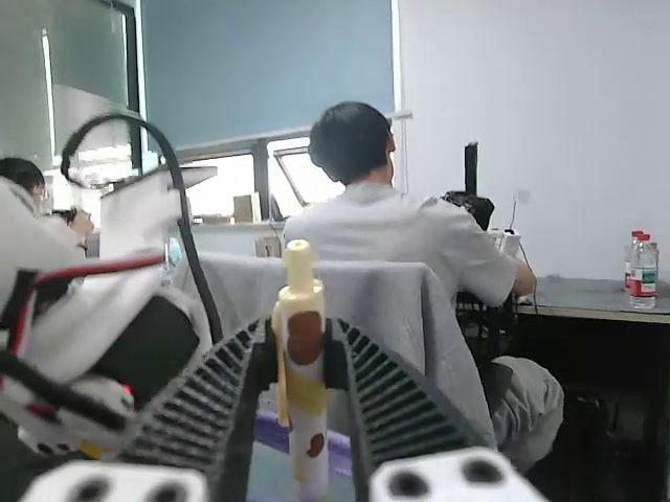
Can you tell how far the surface at (666,142) is from the camera?

1.55 m

distance camera the surface at (278,48)

2.52 m

Which one is less deep in the scene, the surface at (191,65) or the surface at (589,243)?

the surface at (589,243)

Say the depth of the surface at (376,158).

0.93 m

Which is nearest the camera out of the surface at (498,140) and the surface at (165,82)?

the surface at (498,140)

The surface at (165,82) and the surface at (589,243): distance?

2.58 m

